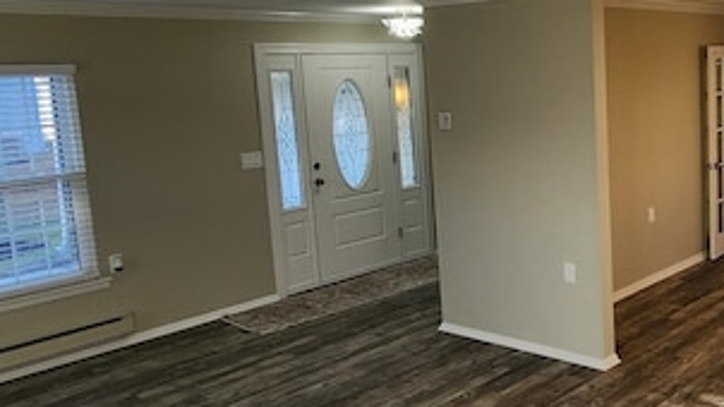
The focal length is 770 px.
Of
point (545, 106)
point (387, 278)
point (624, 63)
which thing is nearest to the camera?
point (545, 106)

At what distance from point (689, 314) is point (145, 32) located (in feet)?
14.2

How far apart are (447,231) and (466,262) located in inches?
9.9

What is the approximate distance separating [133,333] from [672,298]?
3.96 m

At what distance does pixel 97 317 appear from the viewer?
5.56 meters

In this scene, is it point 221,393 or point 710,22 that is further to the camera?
point 710,22

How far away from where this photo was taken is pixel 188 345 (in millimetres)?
5676

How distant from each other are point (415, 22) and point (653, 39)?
1884 millimetres

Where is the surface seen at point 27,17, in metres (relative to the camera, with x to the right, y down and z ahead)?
(-2.05, -1.17, 5.09)

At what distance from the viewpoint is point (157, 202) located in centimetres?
577

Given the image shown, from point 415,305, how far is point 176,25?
2.77 metres

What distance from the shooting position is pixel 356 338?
5.51 m

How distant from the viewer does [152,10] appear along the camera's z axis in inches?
220

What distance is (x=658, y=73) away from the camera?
231 inches

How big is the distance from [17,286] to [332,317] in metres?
2.11

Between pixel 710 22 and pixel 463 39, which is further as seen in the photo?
pixel 710 22

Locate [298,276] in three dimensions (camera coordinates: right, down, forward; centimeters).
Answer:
(-51, 61, 670)

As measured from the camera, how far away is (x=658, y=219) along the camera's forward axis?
6066mm

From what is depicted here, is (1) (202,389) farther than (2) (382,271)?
No

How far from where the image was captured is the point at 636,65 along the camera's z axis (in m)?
5.66

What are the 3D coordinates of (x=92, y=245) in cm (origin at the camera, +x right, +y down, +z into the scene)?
(-177, 27, 550)

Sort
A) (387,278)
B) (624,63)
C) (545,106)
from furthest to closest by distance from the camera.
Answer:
(387,278) → (624,63) → (545,106)

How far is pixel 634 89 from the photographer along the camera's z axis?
5.67 meters
